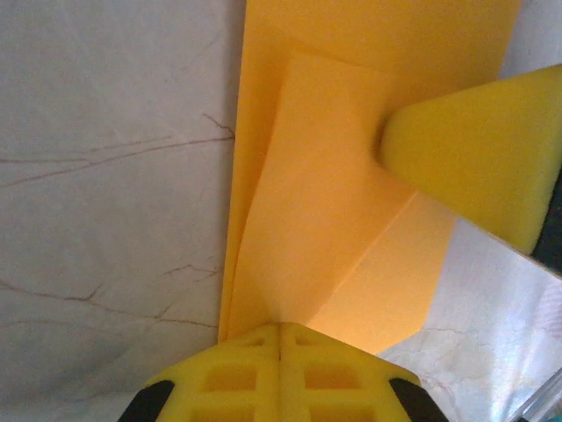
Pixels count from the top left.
### Estimate the camera's range to the surface at (324, 301). Use millimeters.
about 101 millimetres

### I'd like the distance from the camera to the surface at (237, 362). Use millimeters.
about 70 millimetres

### Work out how far the surface at (42, 141) is from the camera's viewpoint. Use millimeters.
about 50 millimetres

### Range to the surface at (409, 141)? Use millimeters.
about 83 millimetres

